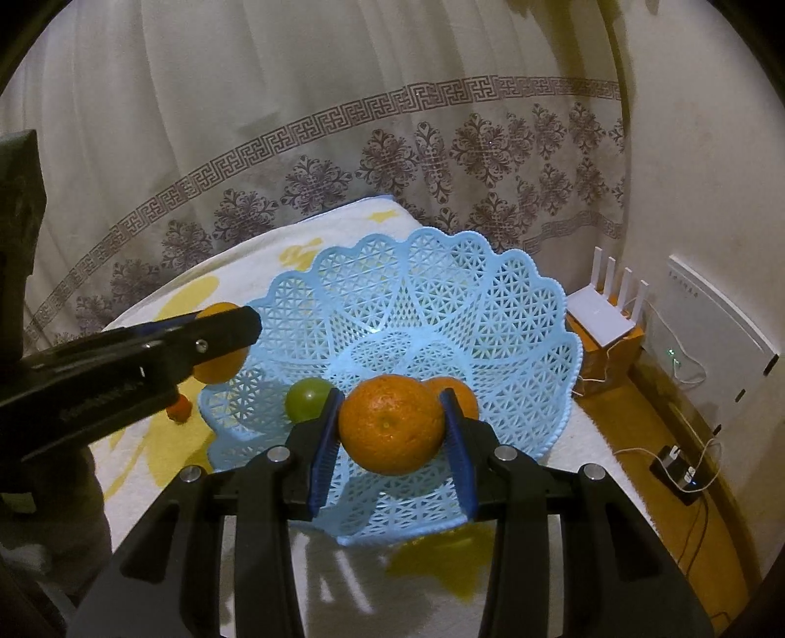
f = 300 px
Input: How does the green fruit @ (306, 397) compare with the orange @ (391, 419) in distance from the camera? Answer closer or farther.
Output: farther
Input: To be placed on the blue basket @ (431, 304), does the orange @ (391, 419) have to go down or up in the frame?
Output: up
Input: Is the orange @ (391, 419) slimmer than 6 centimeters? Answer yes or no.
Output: yes
